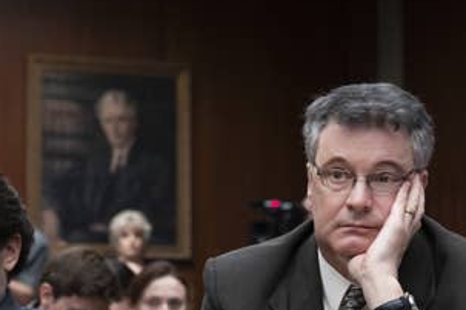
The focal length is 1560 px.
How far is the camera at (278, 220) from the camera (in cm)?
730.1
